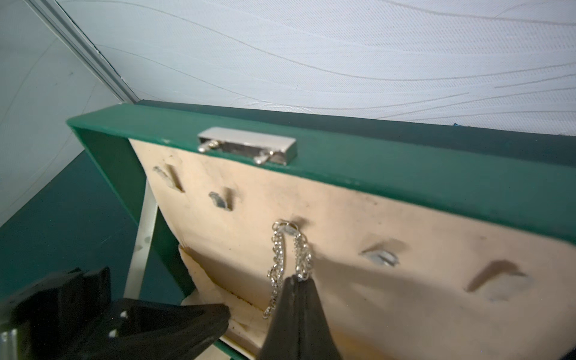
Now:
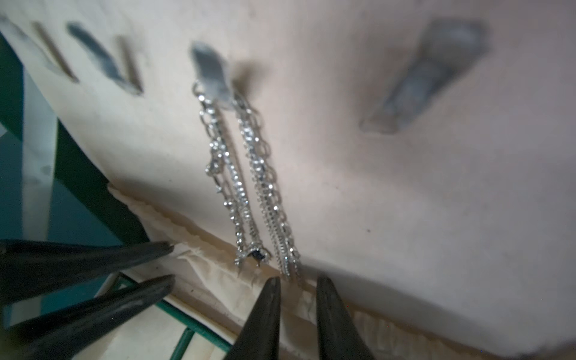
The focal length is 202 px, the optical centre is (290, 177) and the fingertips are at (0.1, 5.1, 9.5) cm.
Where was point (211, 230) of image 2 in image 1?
[249, 295]
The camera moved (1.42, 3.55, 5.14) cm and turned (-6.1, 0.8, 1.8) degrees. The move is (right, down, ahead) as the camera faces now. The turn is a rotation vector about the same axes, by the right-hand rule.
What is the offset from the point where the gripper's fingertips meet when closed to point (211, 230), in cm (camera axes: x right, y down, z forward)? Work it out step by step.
Same point in image 1: (249, 295)
Lens distortion: small
With the camera's turn undone = (249, 295) rotated by (6.1, -0.8, -1.8) degrees = (252, 269)
Parallax in x = 252 − 211 = 41 px
Pixels from centre = 252 − 290 = -38 px
Depth = (focal length × move right − pixels from centre × move ahead) ÷ parallax = (202 × 1.42 − (-38) × 5.14) ÷ 41 = (286.84 − (-195.32)) ÷ 41 = 482.16 ÷ 41 = 11.8 cm
Right of the camera ≈ -4.7 cm
Down from the camera ≈ 2.9 cm
From the fingertips = (right, down, depth) − fingertips = (-4.7, 2.9, 11.8) − (0.1, 5.1, 9.5) = (-4.8, -2.2, 2.3) cm
Would the fingertips close on that exact spot? no
